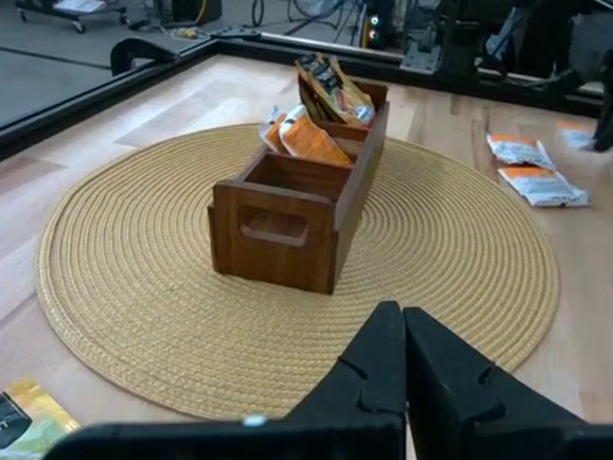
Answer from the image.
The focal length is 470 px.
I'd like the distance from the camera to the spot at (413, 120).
22 inches.
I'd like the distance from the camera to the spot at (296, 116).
15 inches.
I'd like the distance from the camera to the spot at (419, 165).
18 inches.
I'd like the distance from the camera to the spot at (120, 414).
9 inches.
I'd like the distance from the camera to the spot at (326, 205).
10 inches.
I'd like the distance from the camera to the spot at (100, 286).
12 inches.
